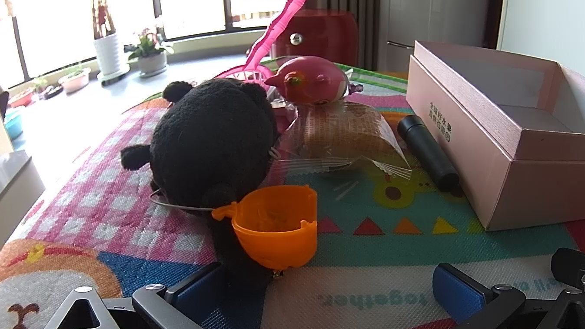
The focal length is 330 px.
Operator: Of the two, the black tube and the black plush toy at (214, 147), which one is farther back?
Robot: The black tube.
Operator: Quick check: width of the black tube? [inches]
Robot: 0.8 inches.
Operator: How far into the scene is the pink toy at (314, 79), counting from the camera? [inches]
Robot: 8.1 inches.
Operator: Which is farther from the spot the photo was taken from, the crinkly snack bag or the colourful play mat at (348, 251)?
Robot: The crinkly snack bag.
